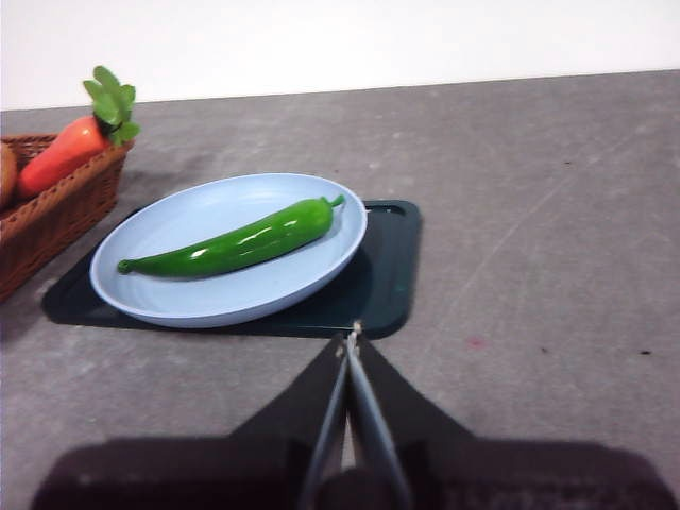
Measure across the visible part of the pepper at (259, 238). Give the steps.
Actual size ≈ 13.9 cm
Opposite edges: (152, 274), (333, 214)
Size in the image = √((333 − 152)² + (274 − 214)²) = 191 px
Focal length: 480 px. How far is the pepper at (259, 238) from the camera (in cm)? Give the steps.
Depth = focal length × actual size ÷ size in the image = 480 × 13.9 ÷ 191 = 34.9 cm
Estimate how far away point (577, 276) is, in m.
0.32
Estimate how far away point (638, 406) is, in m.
0.23
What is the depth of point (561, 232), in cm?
36.2
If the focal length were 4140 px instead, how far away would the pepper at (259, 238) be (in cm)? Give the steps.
Depth = focal length × actual size ÷ size in the image = 4140 × 13.9 ÷ 191 = 301.3 cm
